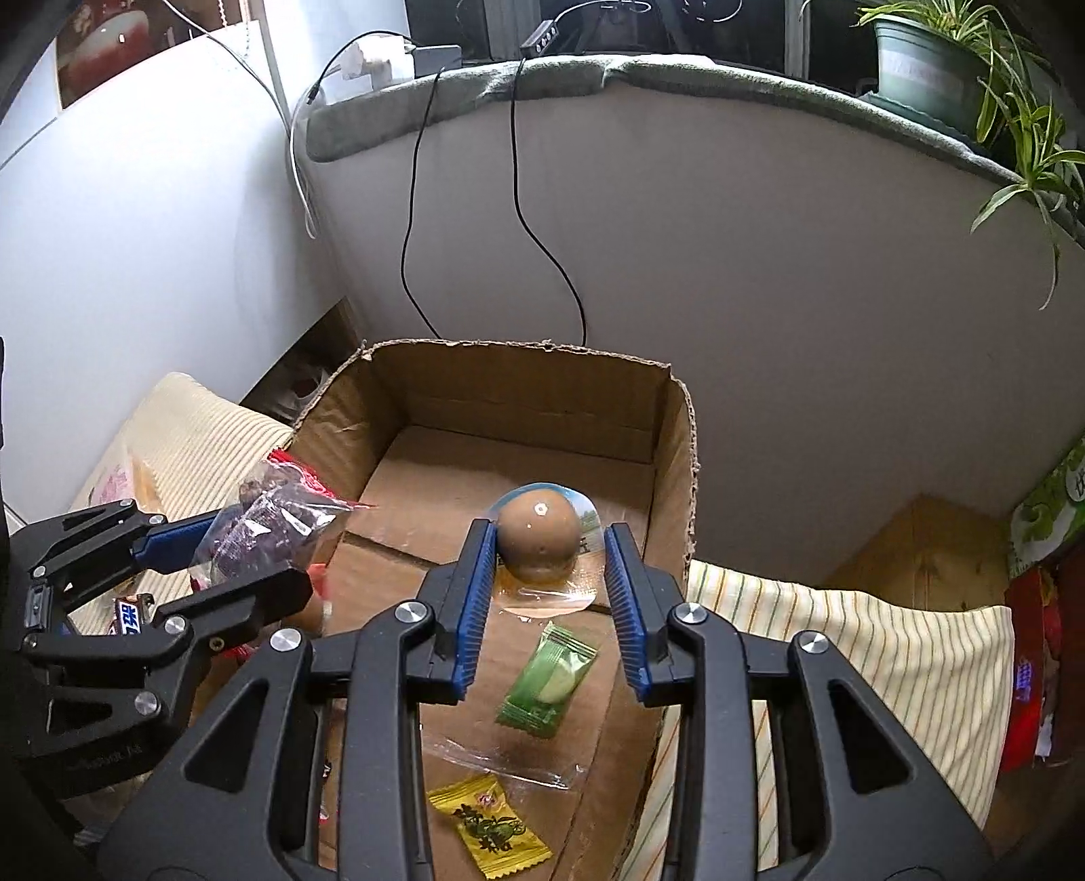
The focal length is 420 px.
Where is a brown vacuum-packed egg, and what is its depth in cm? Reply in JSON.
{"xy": [536, 524], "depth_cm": 11.5}
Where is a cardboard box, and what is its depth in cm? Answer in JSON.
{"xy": [424, 429], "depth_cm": 24.2}
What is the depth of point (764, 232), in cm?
30.9
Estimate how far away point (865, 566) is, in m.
0.518
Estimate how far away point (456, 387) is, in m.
0.217
